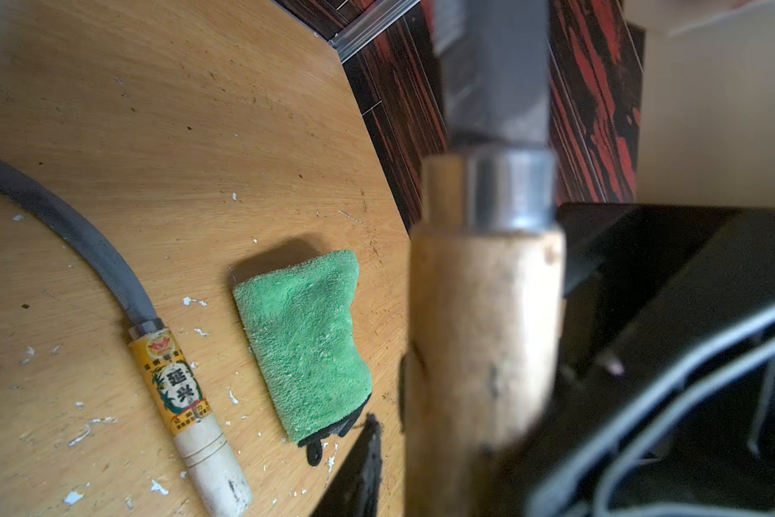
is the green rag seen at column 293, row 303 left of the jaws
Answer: Yep.
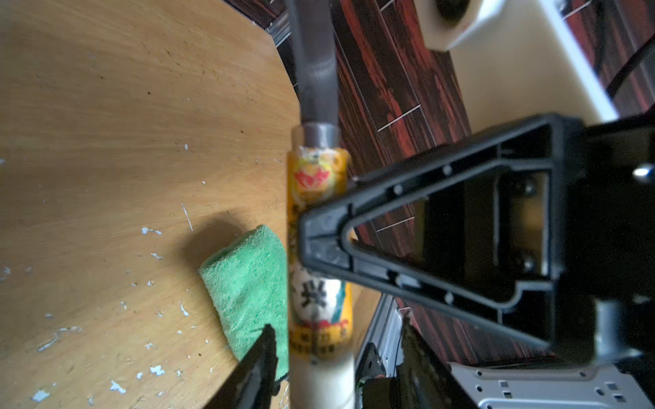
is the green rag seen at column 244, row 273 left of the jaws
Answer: Yep.
